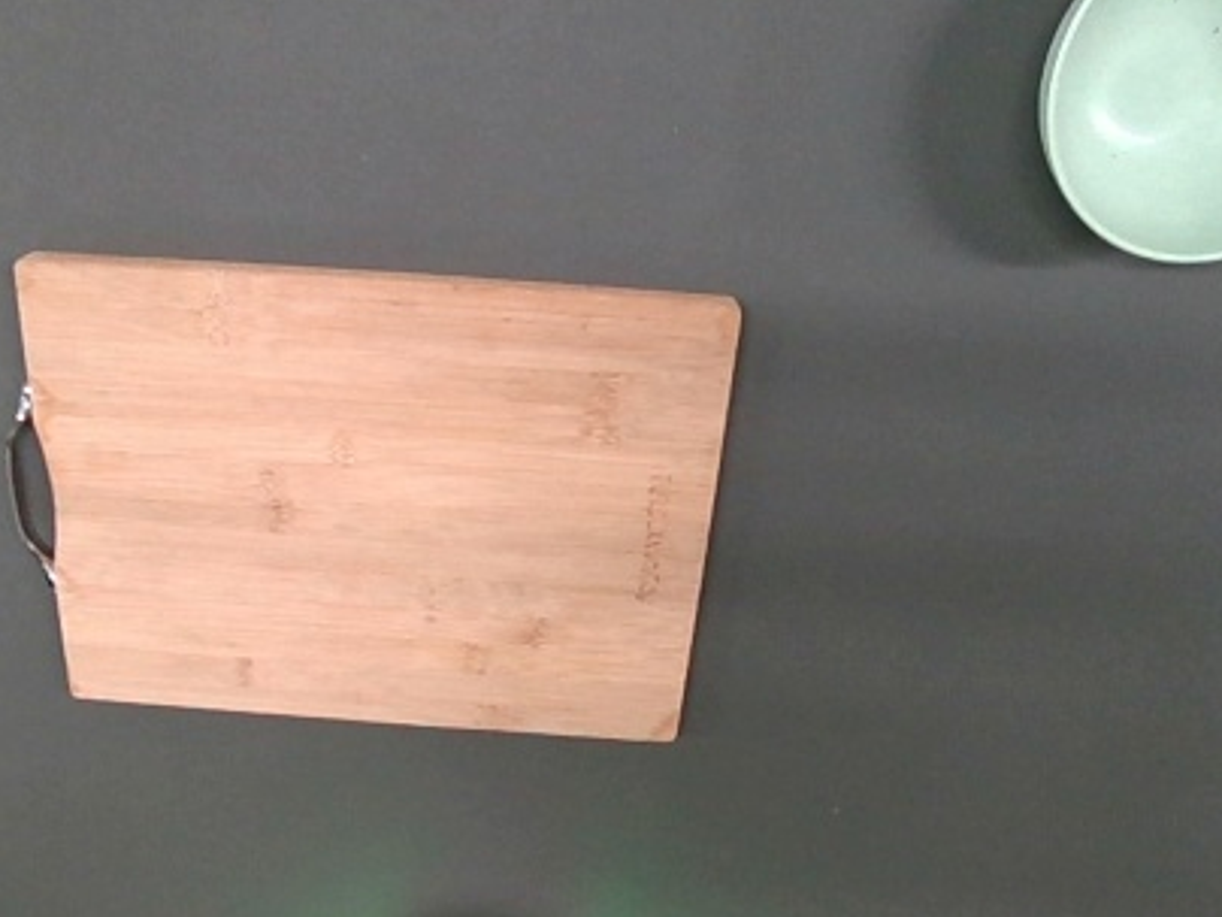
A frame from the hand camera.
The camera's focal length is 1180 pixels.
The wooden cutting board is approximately 324mm in width.
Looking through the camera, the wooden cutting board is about 574mm away.
